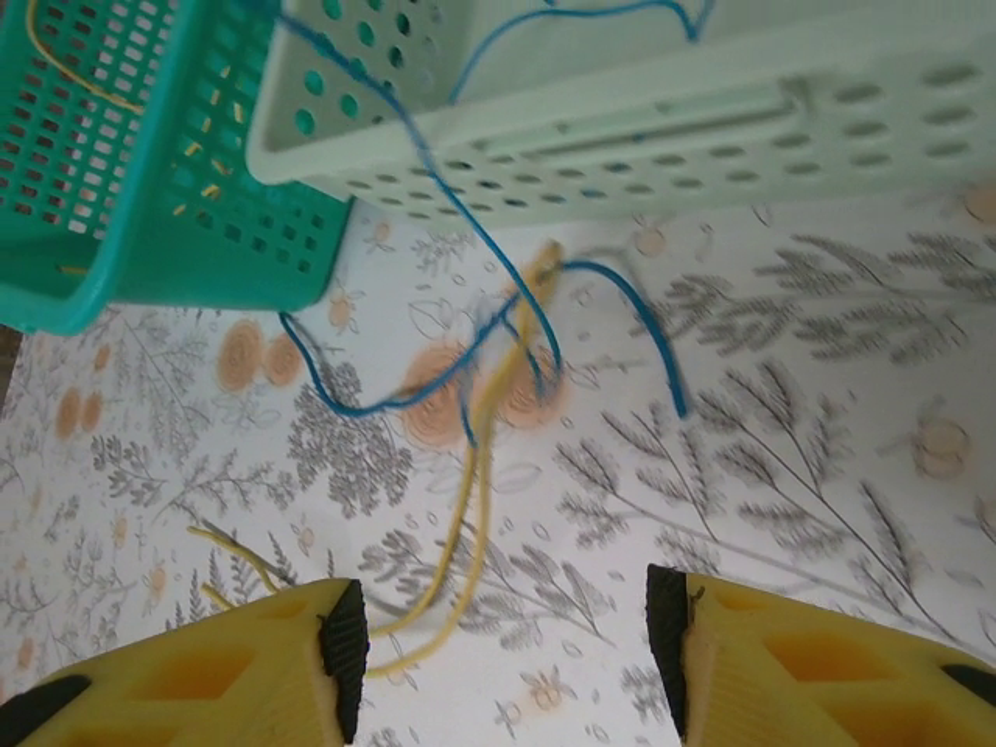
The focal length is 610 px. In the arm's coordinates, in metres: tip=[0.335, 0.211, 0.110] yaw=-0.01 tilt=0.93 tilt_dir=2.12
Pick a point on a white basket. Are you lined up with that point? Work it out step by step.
White basket: at (806, 100)
Where the gripper would land if lowered straight down: (707, 583)
Offset right in the picture: about 0.051 m
Offset up in the picture: about 0.094 m
Picture right, in the arm's axes = (cos(yaw), sin(yaw)) = (cos(-0.01), sin(-0.01)) = (1.000, -0.010)
Picture up, in the arm's axes = (-sin(yaw), cos(yaw)) = (0.010, 1.000)
Move = offset right * picture right + offset up * picture up = 0.051 * (1.000, -0.010) + 0.094 * (0.010, 1.000) = (0.052, 0.093) m
Goal = tip + move = (0.335, 0.211) + (0.052, 0.093) = (0.387, 0.304) m
Distance to move = sqrt(0.052^2 + 0.093^2) = 0.107 m
Lined up (within 0.02 m)? 0.107 >= 0.02, so no
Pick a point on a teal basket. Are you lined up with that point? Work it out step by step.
Teal basket: at (122, 210)
Where the gripper would land if lowered straight down: (707, 583)
Offset right in the picture: about -0.133 m
Offset up in the picture: about 0.114 m
Picture right, in the arm's axes = (cos(yaw), sin(yaw)) = (cos(-0.01), sin(-0.01)) = (1.000, -0.010)
Picture up, in the arm's axes = (-sin(yaw), cos(yaw)) = (0.010, 1.000)
Move = offset right * picture right + offset up * picture up = -0.133 * (1.000, -0.010) + 0.114 * (0.010, 1.000) = (-0.132, 0.115) m
Goal = tip + move = (0.335, 0.211) + (-0.132, 0.115) = (0.203, 0.326) m
Distance to move = sqrt((-0.132)^2 + 0.115^2) = 0.175 m
Lined up (within 0.02 m)? 0.175 >= 0.02, so no
